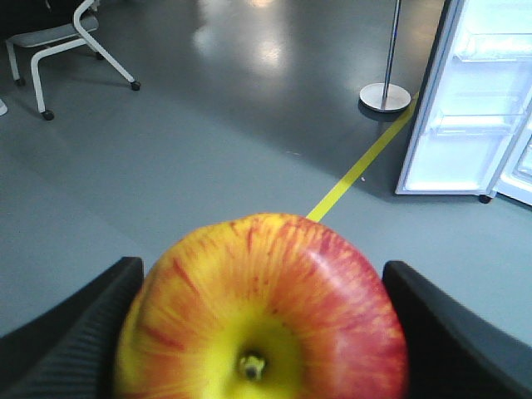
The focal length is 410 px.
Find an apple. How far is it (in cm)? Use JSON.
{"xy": [263, 307], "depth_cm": 9.0}
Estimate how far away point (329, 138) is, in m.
2.058
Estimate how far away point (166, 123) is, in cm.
219.2
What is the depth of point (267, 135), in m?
2.097
